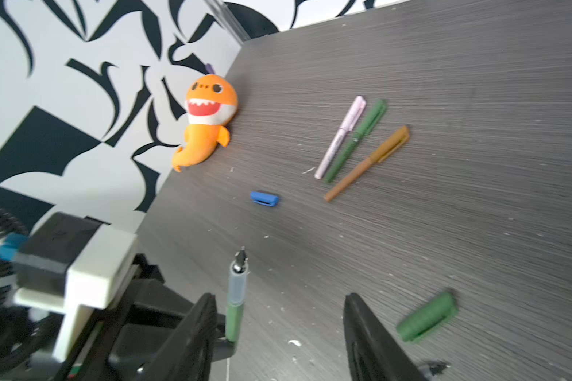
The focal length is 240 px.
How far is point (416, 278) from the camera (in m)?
0.247
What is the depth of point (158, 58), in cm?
66.4
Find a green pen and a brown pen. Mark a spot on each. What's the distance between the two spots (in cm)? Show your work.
Green pen: at (378, 109), depth ≈ 35.3 cm
Brown pen: at (395, 141), depth ≈ 31.6 cm
Difference across the image ≈ 4.7 cm
Depth difference = 35.3 - 31.6 = 3.7 cm
Total distance = √(difference across the image² + depth difference²) = √(4.7² + 3.7²) = 6.0 cm
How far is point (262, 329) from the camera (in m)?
0.315
